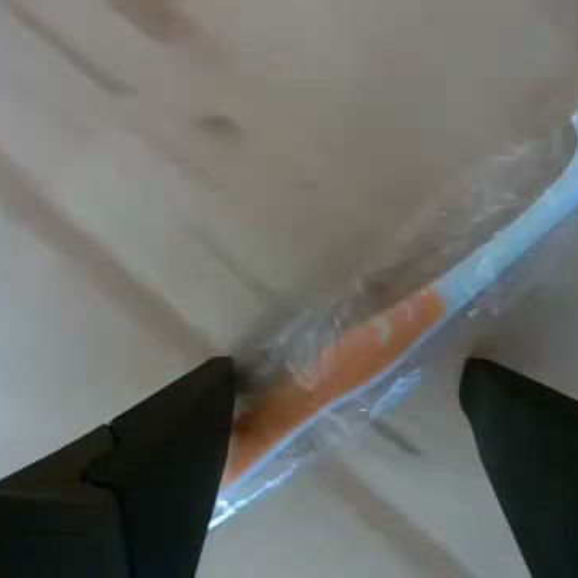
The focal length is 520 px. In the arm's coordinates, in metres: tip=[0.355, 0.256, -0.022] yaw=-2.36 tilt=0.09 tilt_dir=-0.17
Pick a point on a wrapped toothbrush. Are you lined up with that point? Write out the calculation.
Wrapped toothbrush: pixel (448, 305)
Spot straight below the gripper: (369, 384)
Offset right in the picture: about 0.015 m
Offset up in the picture: about 0.018 m
Picture right, in the arm's axes = (cos(yaw), sin(yaw)) = (cos(-2.36), sin(-2.36)) = (-0.710, -0.704)
Picture up, in the arm's axes = (-sin(yaw), cos(yaw)) = (0.704, -0.710)
Move = offset right * picture right + offset up * picture up = 0.015 * (-0.710, -0.704) + 0.018 * (0.704, -0.710) = (0.002, -0.023) m
Target = tip + move = (0.355, 0.256) + (0.002, -0.023) = (0.357, 0.233) m
Distance to move = sqrt(0.002^2 + (-0.023)^2) = 0.023 m
Lined up (within 0.02 m)? 0.023 >= 0.02, so no
